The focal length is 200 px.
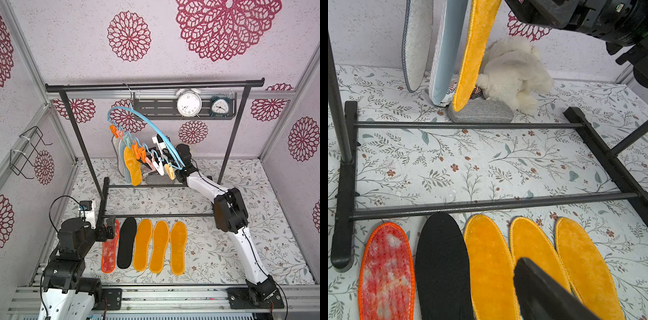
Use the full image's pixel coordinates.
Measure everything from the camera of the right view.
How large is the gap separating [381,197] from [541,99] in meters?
0.562

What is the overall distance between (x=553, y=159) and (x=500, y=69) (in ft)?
0.763

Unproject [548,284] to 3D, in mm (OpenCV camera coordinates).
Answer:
(20, 42, 84)

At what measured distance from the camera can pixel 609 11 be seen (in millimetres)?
249

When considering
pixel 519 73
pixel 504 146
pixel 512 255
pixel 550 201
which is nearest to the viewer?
pixel 512 255

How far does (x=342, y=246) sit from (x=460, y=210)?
0.187m

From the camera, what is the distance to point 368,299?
0.224m

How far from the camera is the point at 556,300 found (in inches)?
3.04

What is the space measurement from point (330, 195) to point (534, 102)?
514 millimetres

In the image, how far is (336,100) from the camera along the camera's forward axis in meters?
0.201

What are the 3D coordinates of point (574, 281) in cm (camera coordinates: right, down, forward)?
(12.1, 17.0, 36.2)

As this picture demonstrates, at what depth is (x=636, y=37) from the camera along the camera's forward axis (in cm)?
29.0

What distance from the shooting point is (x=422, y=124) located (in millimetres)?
419

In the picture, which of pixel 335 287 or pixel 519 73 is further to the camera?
pixel 519 73

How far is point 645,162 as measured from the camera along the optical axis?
666 mm

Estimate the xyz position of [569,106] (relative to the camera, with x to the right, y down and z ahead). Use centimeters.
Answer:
(21.7, -14.3, 67.2)

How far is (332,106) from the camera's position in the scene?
0.668 ft

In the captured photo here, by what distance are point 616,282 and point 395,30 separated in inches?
26.54

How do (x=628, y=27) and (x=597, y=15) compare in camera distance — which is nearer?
(x=597, y=15)

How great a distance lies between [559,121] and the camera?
0.656 meters

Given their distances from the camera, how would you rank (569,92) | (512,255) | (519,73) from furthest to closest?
(569,92), (519,73), (512,255)

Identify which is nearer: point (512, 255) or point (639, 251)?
point (512, 255)

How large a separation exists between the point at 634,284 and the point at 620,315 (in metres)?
0.062
